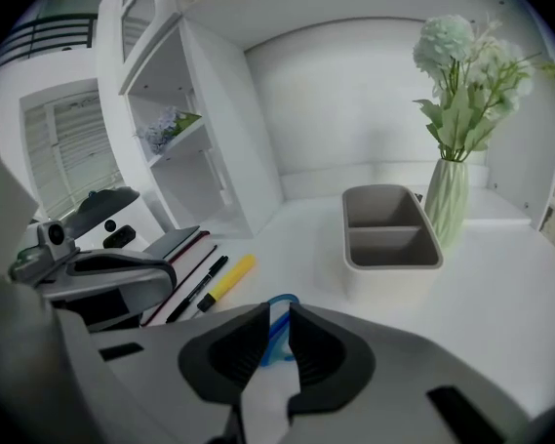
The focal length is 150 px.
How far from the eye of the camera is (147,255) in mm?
103

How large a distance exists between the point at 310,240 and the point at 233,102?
329 mm

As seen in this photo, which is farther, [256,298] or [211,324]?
[256,298]

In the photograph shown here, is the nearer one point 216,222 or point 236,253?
point 236,253

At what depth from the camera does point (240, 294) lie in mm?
189

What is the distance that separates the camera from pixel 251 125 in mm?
326

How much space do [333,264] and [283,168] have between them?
1.174ft

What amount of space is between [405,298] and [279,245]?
8.19 inches

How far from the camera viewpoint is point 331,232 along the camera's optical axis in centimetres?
26.2

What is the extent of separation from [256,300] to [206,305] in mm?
68

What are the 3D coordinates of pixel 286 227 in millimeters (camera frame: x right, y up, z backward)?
(19, -13, -323)

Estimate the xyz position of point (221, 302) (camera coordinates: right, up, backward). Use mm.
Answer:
(-78, -112, -180)

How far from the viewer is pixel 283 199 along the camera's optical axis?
48.3cm

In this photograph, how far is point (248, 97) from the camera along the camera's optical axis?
0.316 metres

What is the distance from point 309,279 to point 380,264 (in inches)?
3.61

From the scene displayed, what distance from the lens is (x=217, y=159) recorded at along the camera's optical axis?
9.57 inches

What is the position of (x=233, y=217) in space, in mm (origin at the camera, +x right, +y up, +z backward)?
(-134, 16, -439)

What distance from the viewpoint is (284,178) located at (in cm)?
46.0

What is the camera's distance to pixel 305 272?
195 millimetres

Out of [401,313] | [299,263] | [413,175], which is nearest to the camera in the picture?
[401,313]

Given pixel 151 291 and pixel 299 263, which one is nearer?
pixel 151 291

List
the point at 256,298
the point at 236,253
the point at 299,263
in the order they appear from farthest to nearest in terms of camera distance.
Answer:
the point at 236,253
the point at 299,263
the point at 256,298

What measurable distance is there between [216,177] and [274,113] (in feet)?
1.066
